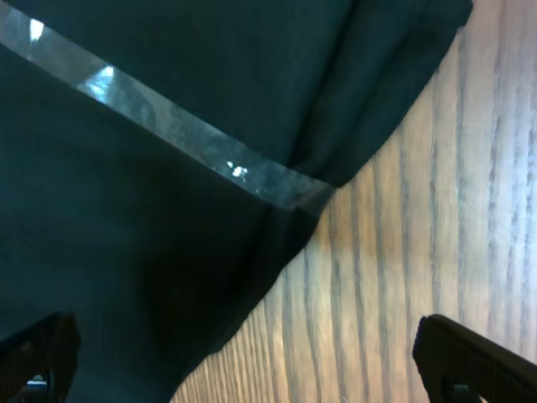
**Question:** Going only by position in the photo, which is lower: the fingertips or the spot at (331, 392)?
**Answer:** In the photo, the spot at (331, 392) appears lower than the fingertips.

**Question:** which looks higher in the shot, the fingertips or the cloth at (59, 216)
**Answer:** In the shot, the cloth at (59, 216) appears higher than the fingertips.

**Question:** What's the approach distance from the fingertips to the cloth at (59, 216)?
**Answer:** Approximately 7.3 centimeters.

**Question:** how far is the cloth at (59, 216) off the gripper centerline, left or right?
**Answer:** About 8.4 centimeters to the left, I think.

